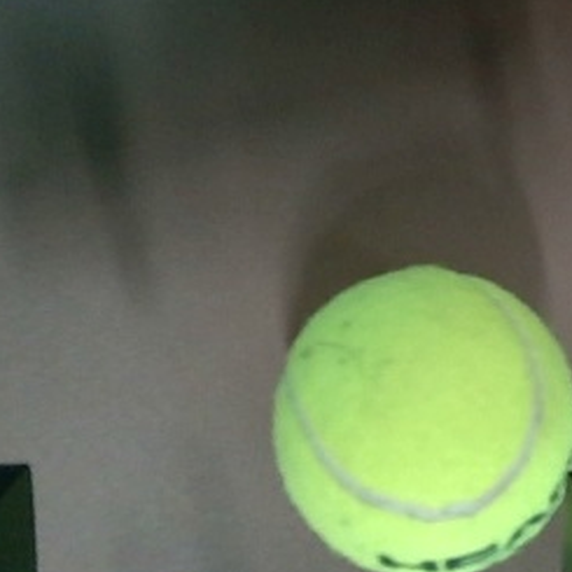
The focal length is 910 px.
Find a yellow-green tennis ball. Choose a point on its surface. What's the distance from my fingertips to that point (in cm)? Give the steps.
Where the fingertips would meet: at (308, 491), depth ~ 16.4 cm
Yellow-green tennis ball: at (426, 405), depth ~ 17.1 cm
Forward = object depth - fingertip depth = 17.1 - 16.4 = 0.7 cm
Right of the fingertips ~ 2.2 cm
Down from the fingertips ~ -1.4 cm
Distance = sqrt(forward**2 + right**2 + down**2) = sqrt(0.7**2 + 2.2**2 + (-1.4)**2) = 2.7 cm
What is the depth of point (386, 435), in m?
0.169
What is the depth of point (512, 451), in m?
0.171
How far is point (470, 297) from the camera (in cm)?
18.5
